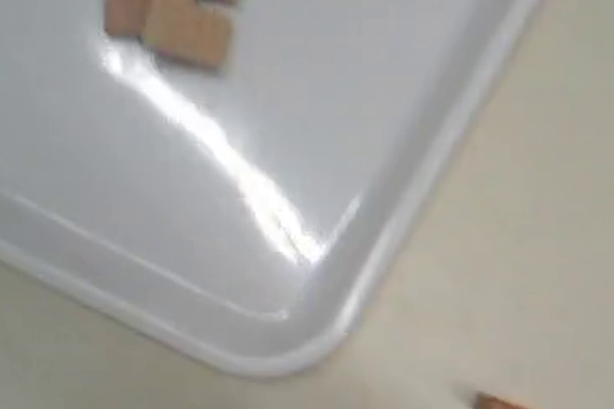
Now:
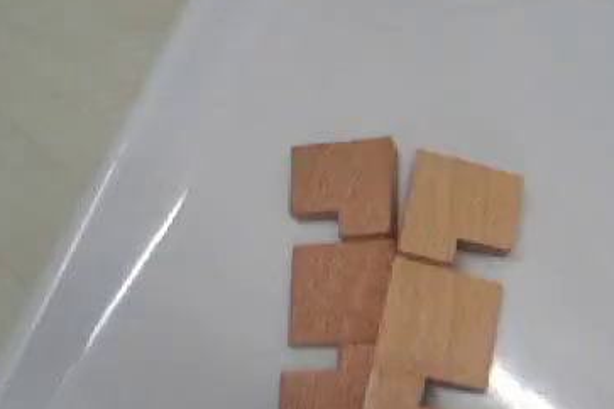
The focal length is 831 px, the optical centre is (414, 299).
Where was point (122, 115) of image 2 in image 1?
out of view
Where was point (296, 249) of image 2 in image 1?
out of view
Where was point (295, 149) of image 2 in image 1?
out of view
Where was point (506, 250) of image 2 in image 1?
out of view
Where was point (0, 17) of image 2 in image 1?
out of view
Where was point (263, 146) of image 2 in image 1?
out of view
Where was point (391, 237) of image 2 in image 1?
out of view
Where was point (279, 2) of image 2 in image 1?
out of view
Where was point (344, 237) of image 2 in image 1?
out of view
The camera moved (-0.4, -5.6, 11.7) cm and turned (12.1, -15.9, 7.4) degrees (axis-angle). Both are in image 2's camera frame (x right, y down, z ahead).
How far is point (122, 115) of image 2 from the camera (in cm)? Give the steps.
Same point in image 1: out of view, so can't triangulate
Depth by eye ≈ 22.2 cm
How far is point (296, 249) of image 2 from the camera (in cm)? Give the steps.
Same point in image 1: out of view, so can't triangulate
Depth by eye ≈ 20.1 cm
